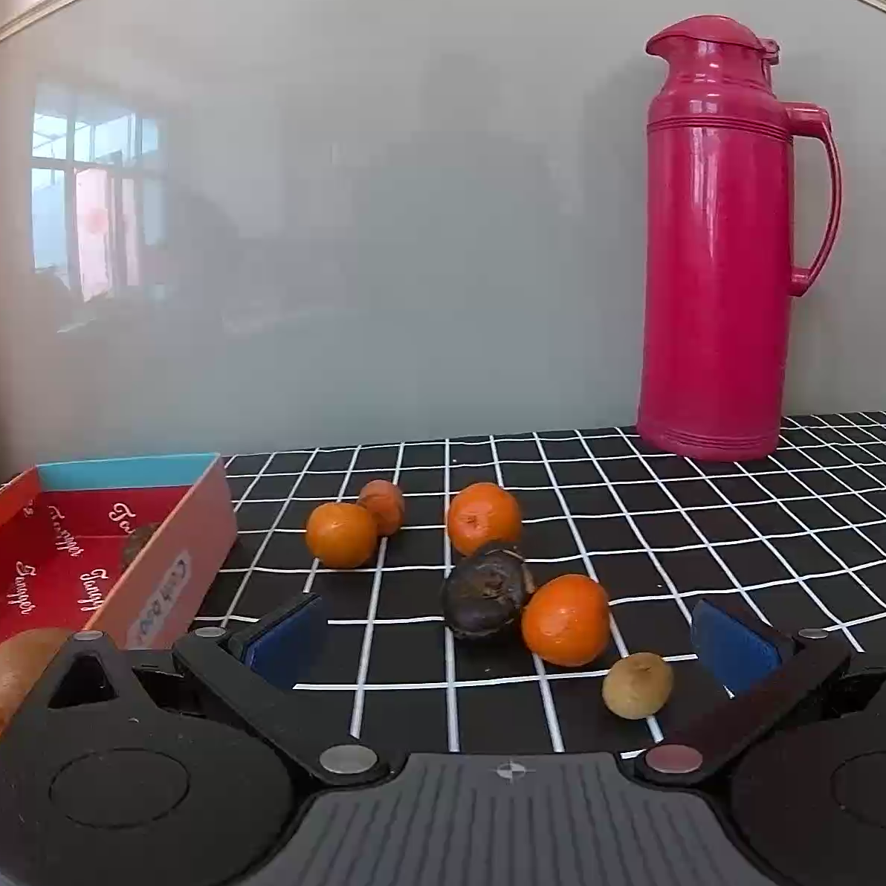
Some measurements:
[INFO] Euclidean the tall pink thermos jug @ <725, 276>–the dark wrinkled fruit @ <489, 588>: 0.308 m
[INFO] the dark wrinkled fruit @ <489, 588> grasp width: 0.045 m
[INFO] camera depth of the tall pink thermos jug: 0.396 m
